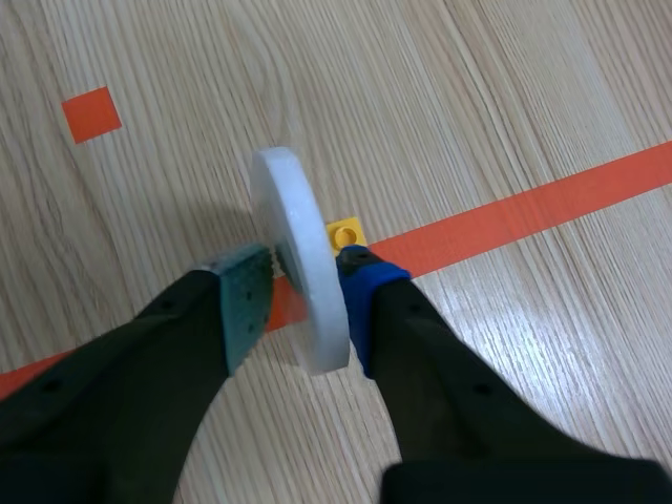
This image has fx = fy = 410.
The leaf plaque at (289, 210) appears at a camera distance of 92 millimeters.
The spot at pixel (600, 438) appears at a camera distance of 182 millimeters.
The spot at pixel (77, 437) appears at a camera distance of 60 millimeters.
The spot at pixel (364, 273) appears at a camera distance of 102 millimeters.
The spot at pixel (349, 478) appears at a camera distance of 167 millimeters.
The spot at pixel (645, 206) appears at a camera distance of 205 millimeters.
